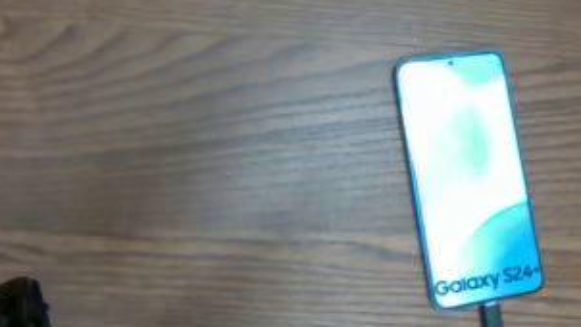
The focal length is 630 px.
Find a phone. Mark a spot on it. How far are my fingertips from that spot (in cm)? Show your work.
Where the fingertips would meet: at (346, 312), depth: about 9.5 cm
Phone: at (454, 97), depth: about 40.3 cm
Forward = object depth - fingertip depth = 40.3 - 9.5 = 30.8 cm
Right of the fingertips: about 6.7 cm
Down from the fingertips: about -3.0 cm
Straight-line distance = sqrt(forward^2 + right^2 + down^2) = sqrt(30.8^2 + 6.7^2 + (-3.0)^2) = 31.7 cm
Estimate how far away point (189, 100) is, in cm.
38.0
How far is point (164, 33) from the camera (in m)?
0.38
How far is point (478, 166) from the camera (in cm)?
39.9
